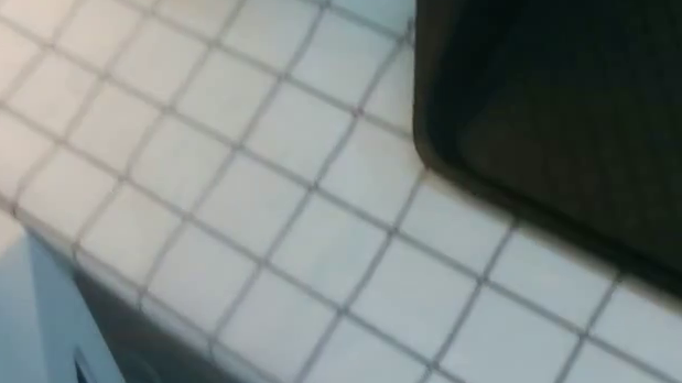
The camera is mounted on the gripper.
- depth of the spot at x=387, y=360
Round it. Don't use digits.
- Forty-one centimetres
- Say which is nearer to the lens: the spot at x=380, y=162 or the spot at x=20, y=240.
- The spot at x=380, y=162
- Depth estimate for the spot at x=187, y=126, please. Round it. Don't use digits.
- Fifty centimetres
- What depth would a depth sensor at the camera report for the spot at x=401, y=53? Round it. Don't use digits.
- Forty-five centimetres
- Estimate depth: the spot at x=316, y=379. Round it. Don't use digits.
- Forty-two centimetres
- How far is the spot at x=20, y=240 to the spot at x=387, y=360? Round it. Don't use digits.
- Twenty-two centimetres
